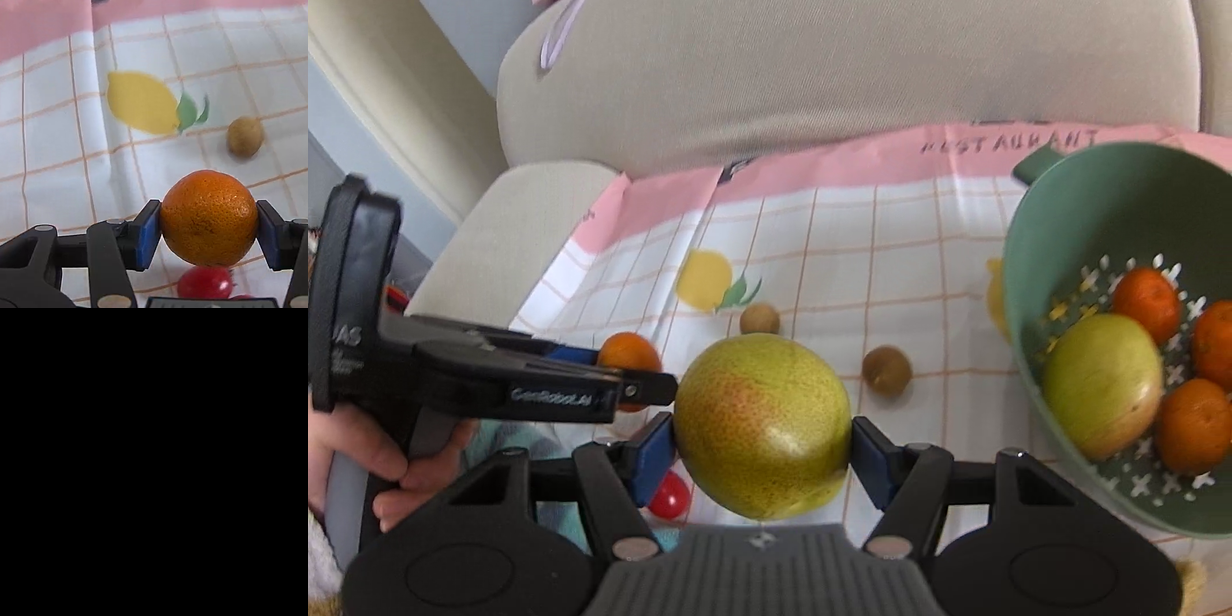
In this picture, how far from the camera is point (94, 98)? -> 9.8 in.
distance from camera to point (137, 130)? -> 9.3 in.
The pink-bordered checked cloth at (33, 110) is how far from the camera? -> 10.0 in.
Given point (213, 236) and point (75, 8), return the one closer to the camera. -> Point (213, 236).
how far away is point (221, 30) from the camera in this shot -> 10.8 in.
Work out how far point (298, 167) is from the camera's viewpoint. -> 8.9 in.
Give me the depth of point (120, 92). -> 9.8 in.
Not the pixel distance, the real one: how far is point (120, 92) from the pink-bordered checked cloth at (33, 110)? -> 2.9 in.
